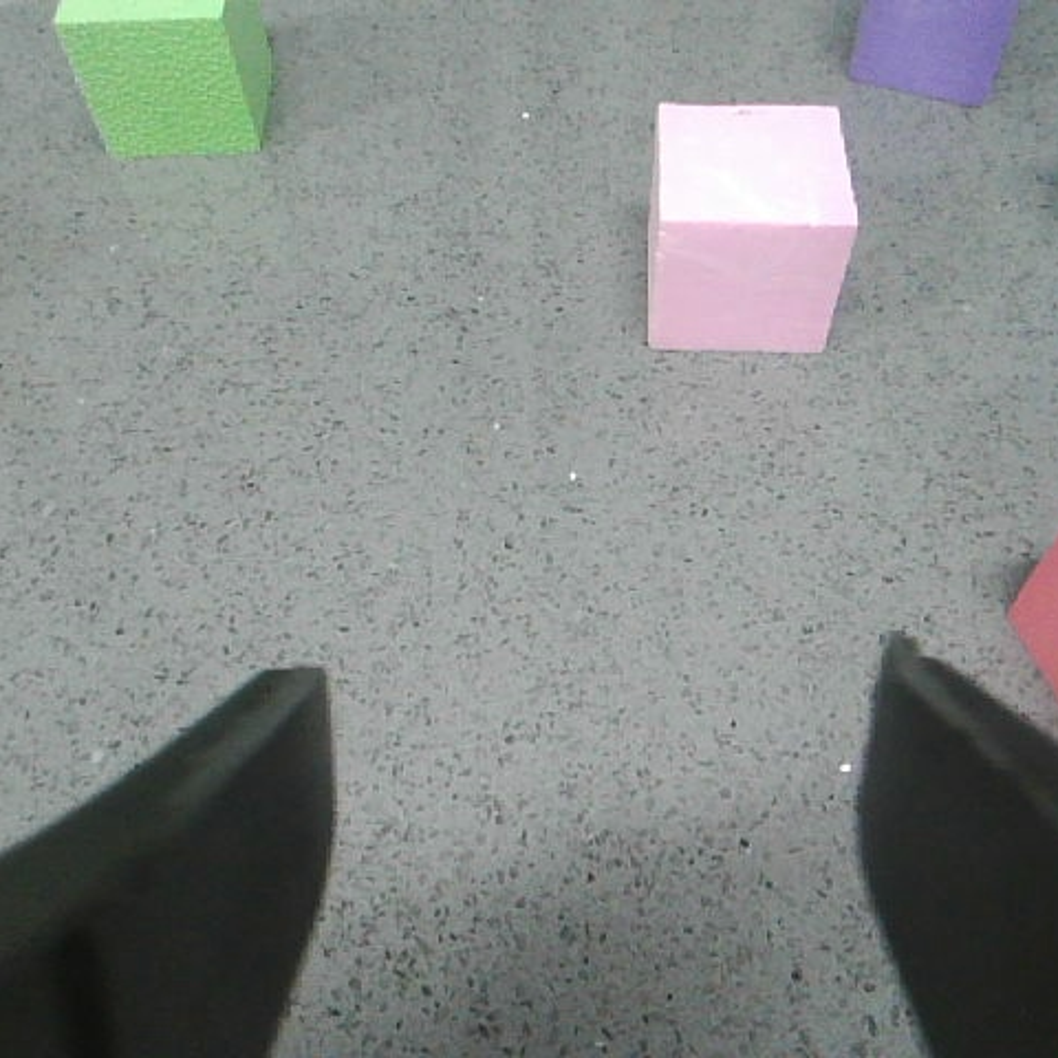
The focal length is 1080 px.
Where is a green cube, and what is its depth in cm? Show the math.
Pixel: (170, 71)
Opposite edges: (78, 78), (270, 78)
Size in pixels = 270 - 78 = 192 px
True size ≈ 7.4 cm
Depth = focal length · true size / size in pixels = 1080 · 7.4 / 192 = 41.6 cm
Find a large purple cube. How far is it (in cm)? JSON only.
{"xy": [935, 49], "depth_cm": 45.4}
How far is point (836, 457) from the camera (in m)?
0.36
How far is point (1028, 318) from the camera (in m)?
0.40
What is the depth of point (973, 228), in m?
0.42
